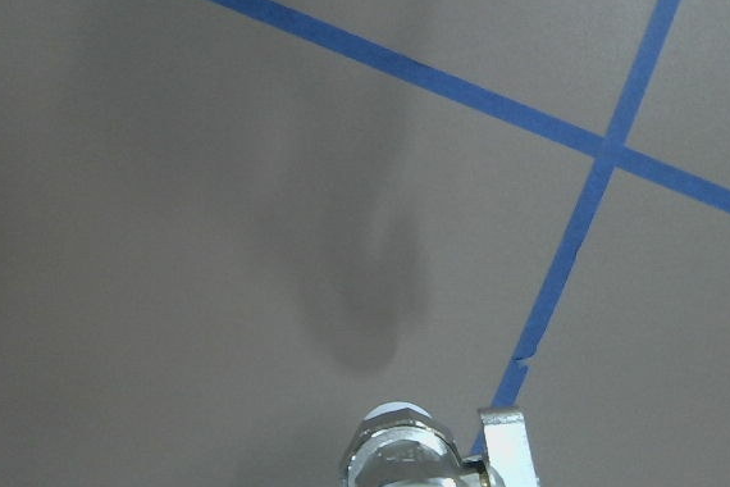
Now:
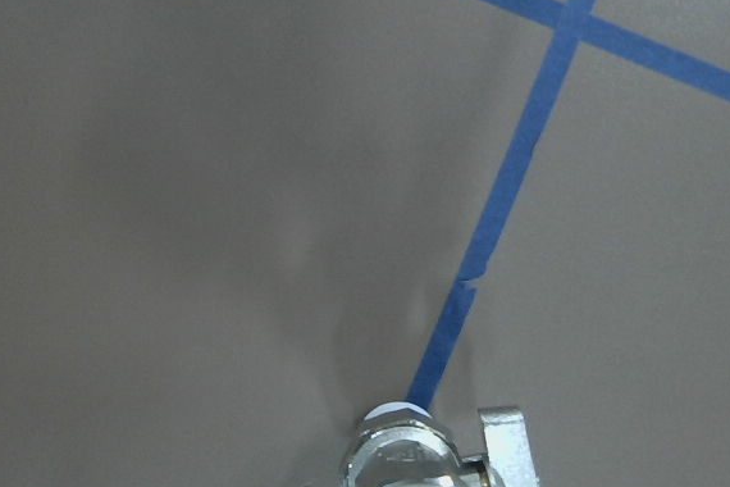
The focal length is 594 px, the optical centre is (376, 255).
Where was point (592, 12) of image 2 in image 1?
[625, 144]
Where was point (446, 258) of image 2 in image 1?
[504, 341]
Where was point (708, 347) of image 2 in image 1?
[716, 414]
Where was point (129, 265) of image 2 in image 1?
[242, 347]
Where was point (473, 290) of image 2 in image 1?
[525, 367]
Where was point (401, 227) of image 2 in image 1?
[467, 316]
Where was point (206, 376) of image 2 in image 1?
[303, 438]
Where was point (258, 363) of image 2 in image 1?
[346, 427]
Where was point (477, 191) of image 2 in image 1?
[530, 287]
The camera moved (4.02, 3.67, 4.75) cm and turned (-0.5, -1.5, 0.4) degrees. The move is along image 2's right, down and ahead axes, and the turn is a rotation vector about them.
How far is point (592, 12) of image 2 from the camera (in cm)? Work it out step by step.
Match in image 1: (625, 144)
Lens distortion: small
With the camera's turn undone = (625, 144) rotated by (0.5, 1.5, -0.4) degrees = (643, 136)
Parallax in y = 136 - 12 = 124 px
Pixels from centre = 136 - 255 = -119 px
Depth = (focal length * move down - pixels from centre * move ahead) / parallax = (594 * 3.67 - (-119) * 4.75) / 124 = (2179.98 - (-565.25)) / 124 = 2745.23 / 124 = 22.1 cm
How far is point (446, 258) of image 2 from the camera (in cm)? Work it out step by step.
Match in image 1: (504, 341)
Lens distortion: small
With the camera's turn undone = (504, 341) rotated by (0.5, 1.5, -0.4) degrees = (521, 335)
Parallax in y = 335 - 258 = 77 px
Pixels from centre = 335 - 255 = 80 px
Depth = (focal length * move down - pixels from centre * move ahead) / parallax = (594 * 3.67 - 80 * 4.75) / 77 = (2179.98 - 380) / 77 = 1799.98 / 77 = 23.4 cm
